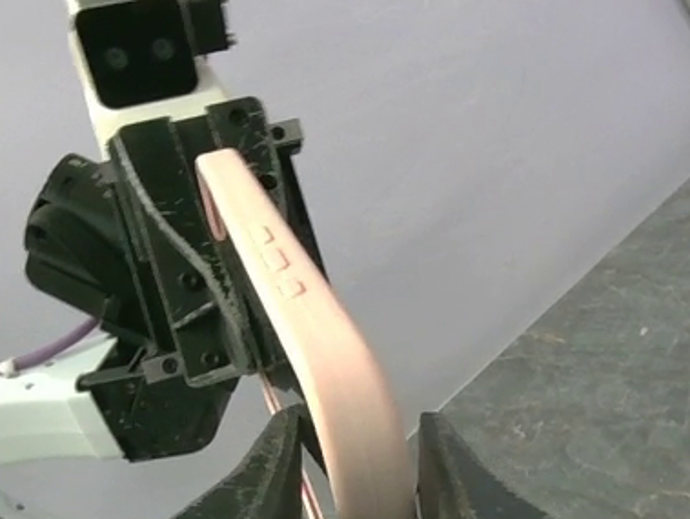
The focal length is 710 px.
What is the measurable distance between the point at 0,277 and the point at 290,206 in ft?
1.821

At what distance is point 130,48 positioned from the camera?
0.936ft

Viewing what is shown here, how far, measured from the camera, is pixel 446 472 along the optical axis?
0.344 ft

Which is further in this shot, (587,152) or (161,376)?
(587,152)

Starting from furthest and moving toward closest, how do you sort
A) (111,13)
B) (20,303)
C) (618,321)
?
(20,303) > (618,321) > (111,13)

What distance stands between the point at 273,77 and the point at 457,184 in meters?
0.234

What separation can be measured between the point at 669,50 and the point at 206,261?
78.1 centimetres

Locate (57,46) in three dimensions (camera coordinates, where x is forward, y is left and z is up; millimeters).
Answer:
(696, 268, 197)

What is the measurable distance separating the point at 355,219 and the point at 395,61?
0.566 ft

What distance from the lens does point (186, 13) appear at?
28.7cm

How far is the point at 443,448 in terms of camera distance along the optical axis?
0.115 m

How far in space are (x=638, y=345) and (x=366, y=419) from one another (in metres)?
0.594

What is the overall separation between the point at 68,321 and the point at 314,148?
311mm

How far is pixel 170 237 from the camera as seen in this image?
0.246m

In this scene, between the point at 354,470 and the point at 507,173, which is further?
the point at 507,173

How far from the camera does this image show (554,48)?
31.99 inches

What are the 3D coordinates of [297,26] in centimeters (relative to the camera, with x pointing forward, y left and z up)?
(74.7, 4.7, 23.4)

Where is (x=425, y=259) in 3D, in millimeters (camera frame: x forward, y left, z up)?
(828, -93, -1)

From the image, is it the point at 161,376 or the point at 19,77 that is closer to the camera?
the point at 161,376

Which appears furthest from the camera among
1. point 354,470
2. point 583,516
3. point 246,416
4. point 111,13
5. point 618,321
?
point 246,416

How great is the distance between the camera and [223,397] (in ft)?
1.258

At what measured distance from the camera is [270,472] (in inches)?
4.16

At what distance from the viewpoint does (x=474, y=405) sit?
74.6 cm
